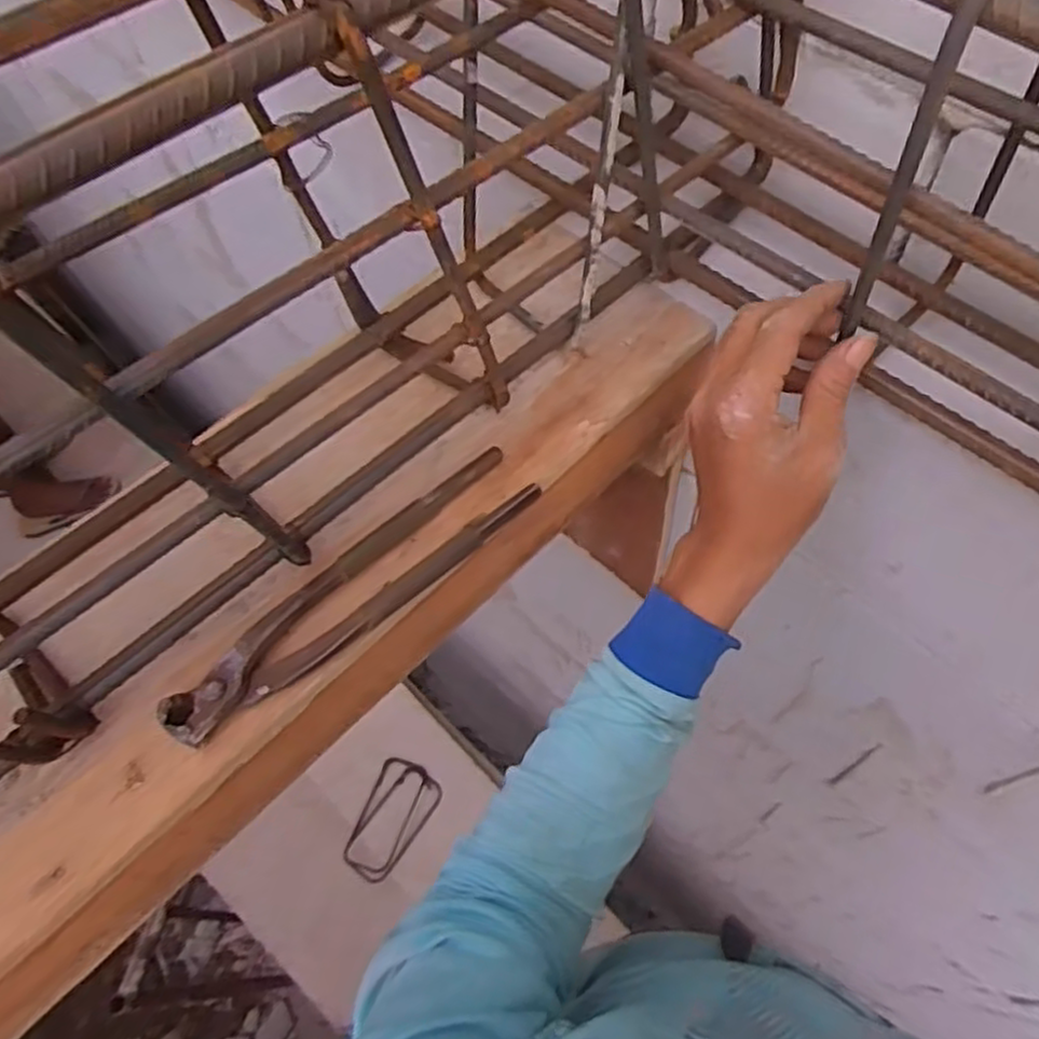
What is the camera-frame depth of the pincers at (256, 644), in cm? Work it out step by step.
Edges: (183, 743), (528, 485)
True size parallel to the image plane: about 22.6 cm
Size in the image = sqrt((528 - 183)^2 + (743 - 485)^2) = 431 px
Focal length: about 770 px
Distance = focal length * true size / size in the image = 770 * 22.6 / 431 = 40.4 cm
